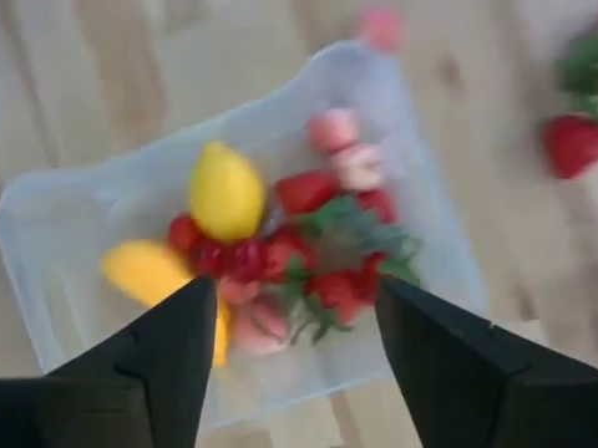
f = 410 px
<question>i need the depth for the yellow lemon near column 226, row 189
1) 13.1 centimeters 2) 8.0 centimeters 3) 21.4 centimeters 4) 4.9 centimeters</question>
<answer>3</answer>
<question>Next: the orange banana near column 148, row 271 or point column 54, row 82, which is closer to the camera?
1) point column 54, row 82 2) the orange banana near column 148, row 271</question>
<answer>2</answer>
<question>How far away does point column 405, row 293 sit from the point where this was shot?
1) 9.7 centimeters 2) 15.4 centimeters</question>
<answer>1</answer>
